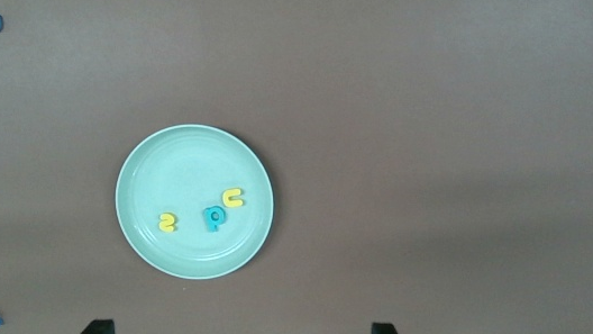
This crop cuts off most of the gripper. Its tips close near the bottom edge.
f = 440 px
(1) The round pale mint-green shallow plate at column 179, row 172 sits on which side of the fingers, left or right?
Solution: Should be left.
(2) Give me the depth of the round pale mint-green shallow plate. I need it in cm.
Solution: Somewhere near 55.5 cm.
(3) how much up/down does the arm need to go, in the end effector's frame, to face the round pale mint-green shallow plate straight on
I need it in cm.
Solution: Offset is 1.6 cm up.
